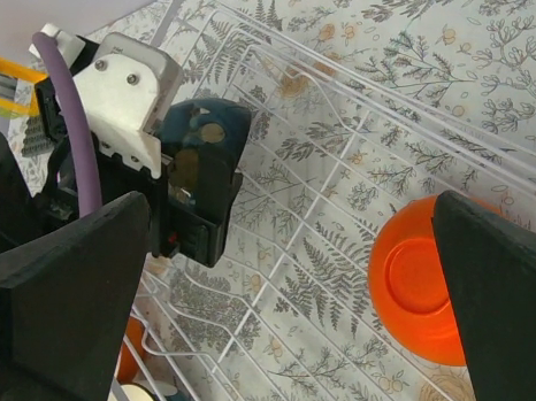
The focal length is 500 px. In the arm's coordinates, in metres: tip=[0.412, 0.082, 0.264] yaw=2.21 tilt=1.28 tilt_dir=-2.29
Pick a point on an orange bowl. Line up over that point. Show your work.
Orange bowl: at (405, 276)
Where the gripper would land: (507, 266)
Error right in the image ≈ -0.043 m
Error up in the image ≈ -0.009 m
Image right, in the arm's axes = (cos(yaw), sin(yaw)) = (cos(2.21), sin(2.21)) = (-0.597, 0.803)
Image up, in the arm's axes = (-sin(yaw), cos(yaw)) = (-0.803, -0.597)
Move = error right × image right + error up × image up = -0.043 × (-0.597, 0.803) + (-0.009) × (-0.803, -0.597) = (0.033, -0.029) m
Target = tip + move = (0.412, 0.082) + (0.033, -0.029) = (0.445, 0.053) m
Length of the move = √(0.033² + (-0.029)²) = 0.044 m
Lined up already (within 0.02 m)? 0.044 ≥ 0.02, so no
